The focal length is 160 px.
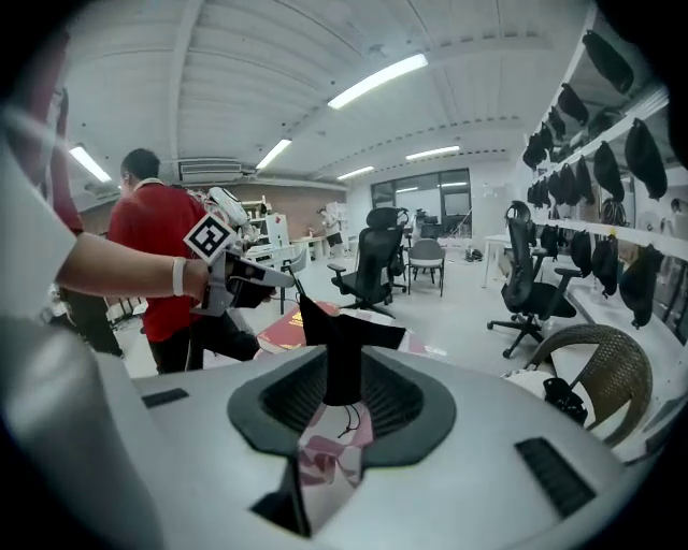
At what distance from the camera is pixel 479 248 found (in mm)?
3579

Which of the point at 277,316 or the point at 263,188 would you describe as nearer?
the point at 277,316

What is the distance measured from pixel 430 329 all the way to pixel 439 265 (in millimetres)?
914

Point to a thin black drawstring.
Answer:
(297, 287)

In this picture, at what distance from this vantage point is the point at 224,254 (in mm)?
205

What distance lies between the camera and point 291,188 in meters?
4.582

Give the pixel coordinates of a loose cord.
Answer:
(345,418)

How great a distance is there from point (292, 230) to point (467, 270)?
468.5 centimetres

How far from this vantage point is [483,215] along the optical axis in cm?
336.2

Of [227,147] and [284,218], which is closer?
[227,147]

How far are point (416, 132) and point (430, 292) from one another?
3.194 meters

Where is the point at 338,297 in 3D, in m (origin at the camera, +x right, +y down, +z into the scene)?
(-0.083, 0.413, 2.338)

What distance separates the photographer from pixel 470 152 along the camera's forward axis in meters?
3.025

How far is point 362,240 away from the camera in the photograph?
118.1 centimetres

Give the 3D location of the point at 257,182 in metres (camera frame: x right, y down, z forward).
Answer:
(-2.286, -2.304, 3.692)

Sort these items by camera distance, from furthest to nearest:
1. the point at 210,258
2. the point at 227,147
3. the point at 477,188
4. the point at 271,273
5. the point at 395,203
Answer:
the point at 395,203 → the point at 477,188 → the point at 227,147 → the point at 271,273 → the point at 210,258

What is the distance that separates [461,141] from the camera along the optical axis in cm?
259.4

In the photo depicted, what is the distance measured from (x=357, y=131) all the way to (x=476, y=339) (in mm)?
3737

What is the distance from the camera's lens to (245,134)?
6.794 feet
